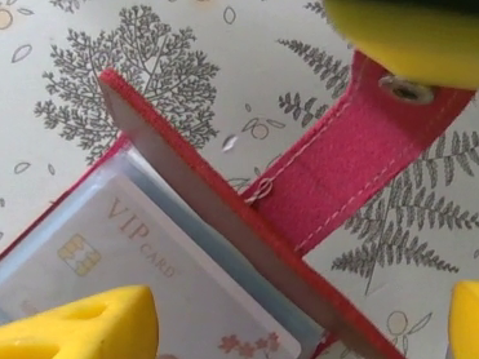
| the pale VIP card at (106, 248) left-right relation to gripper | left |
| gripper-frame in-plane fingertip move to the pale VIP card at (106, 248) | left 6.1 cm, down 3.2 cm |
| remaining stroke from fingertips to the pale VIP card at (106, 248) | 5.5 cm |
